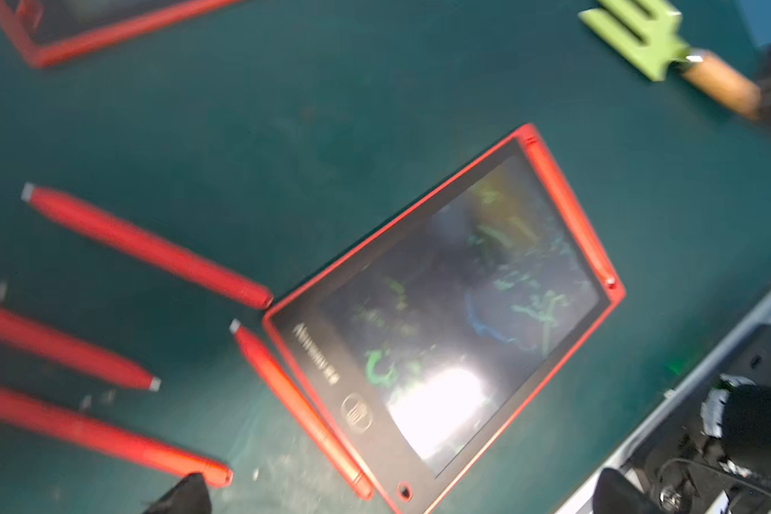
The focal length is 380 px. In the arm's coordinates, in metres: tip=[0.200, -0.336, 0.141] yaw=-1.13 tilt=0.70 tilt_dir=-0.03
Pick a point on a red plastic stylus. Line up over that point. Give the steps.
Red plastic stylus: at (70, 212)
Going straight down, the gripper lands at: (319, 392)
Offset right in the image: about -0.118 m
Offset up in the image: about 0.085 m
Image right, in the arm's axes = (cos(yaw), sin(yaw)) = (cos(-1.13), sin(-1.13)) = (0.427, -0.904)
Image up, in the arm's axes = (-sin(yaw), cos(yaw)) = (0.904, 0.427)
Move = offset right * image right + offset up * image up = -0.118 * (0.427, -0.904) + 0.085 * (0.904, 0.427) = (0.026, 0.143) m
New position = tip + move = (0.200, -0.336) + (0.026, 0.143) = (0.226, -0.193) m
Length of the move = sqrt(0.026^2 + 0.143^2) = 0.145 m
Lined up before the move (within 0.02 m)? 0.145 >= 0.02, so no
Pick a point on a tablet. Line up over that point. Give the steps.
Tablet: at (425, 336)
Going straight down, the gripper lands at: (319, 392)
Offset right in the image: about 0.063 m
Offset up in the image: about 0.026 m
Image right, in the arm's axes = (cos(yaw), sin(yaw)) = (cos(-1.13), sin(-1.13)) = (0.427, -0.904)
Image up, in the arm's axes = (-sin(yaw), cos(yaw)) = (0.904, 0.427)
Move = offset right * image right + offset up * image up = 0.063 * (0.427, -0.904) + 0.026 * (0.904, 0.427) = (0.050, -0.046) m
New position = tip + move = (0.200, -0.336) + (0.050, -0.046) = (0.250, -0.382) m
Length of the move = sqrt(0.050^2 + (-0.046)^2) = 0.068 m
Lined up before the move (within 0.02 m)? 0.068 >= 0.02, so no
